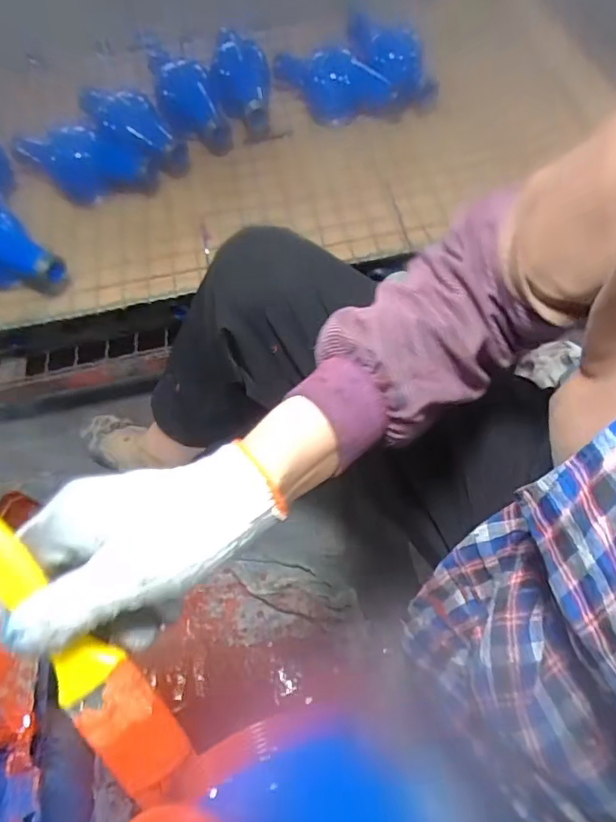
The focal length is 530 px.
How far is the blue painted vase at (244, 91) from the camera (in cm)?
82.3
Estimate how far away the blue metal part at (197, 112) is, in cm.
90.2
